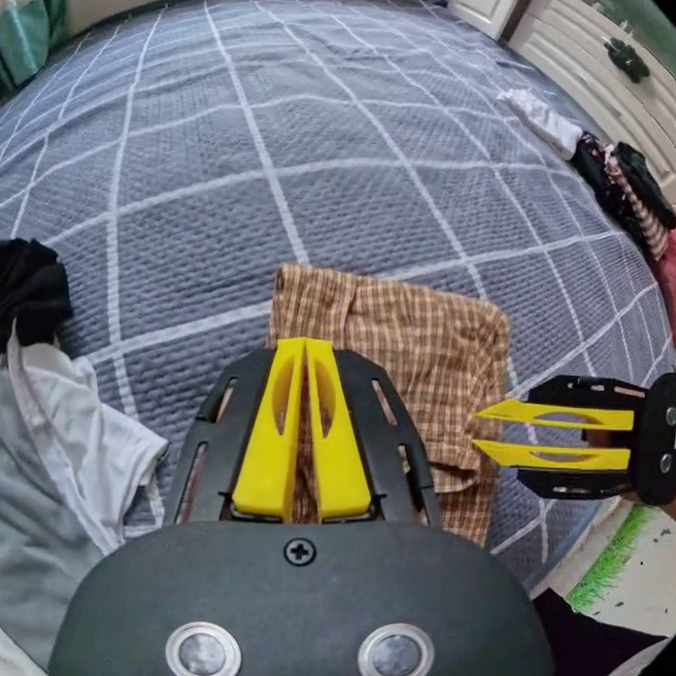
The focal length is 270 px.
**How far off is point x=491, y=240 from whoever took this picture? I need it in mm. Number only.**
321

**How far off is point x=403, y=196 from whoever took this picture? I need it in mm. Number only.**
304

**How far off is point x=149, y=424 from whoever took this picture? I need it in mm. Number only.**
184

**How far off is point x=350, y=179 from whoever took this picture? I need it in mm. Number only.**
294

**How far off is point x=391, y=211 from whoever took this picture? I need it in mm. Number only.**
294

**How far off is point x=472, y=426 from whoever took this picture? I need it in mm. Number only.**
219

